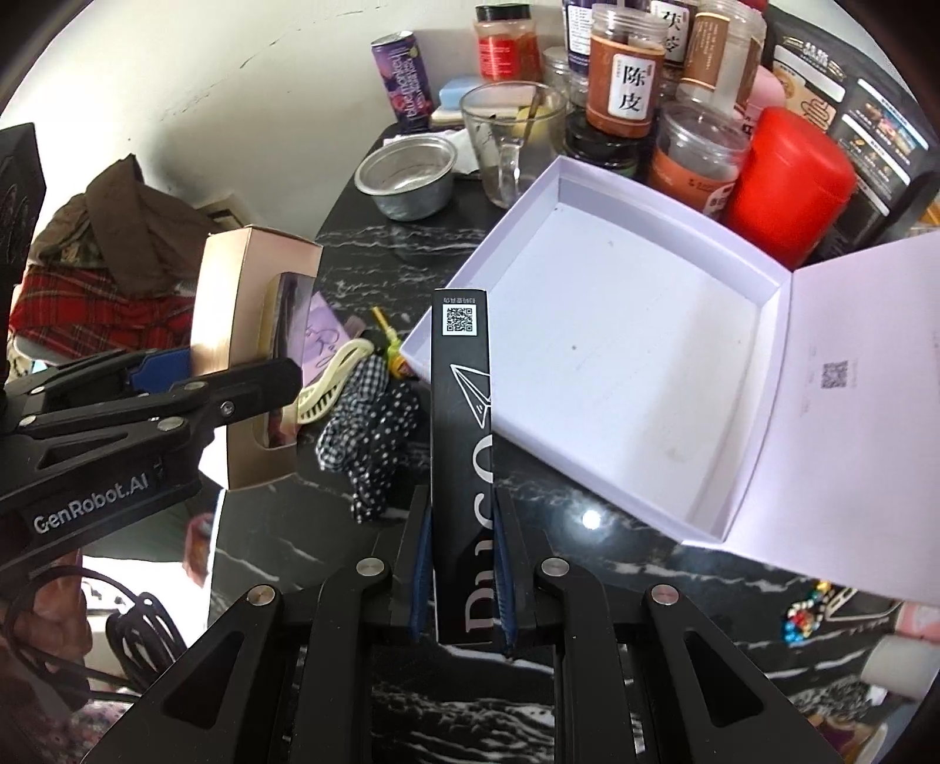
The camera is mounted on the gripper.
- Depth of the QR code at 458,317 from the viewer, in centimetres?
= 11.3
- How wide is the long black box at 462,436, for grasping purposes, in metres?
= 0.018
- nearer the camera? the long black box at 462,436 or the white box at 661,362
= long black box
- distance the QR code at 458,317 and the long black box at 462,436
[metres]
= 0.038
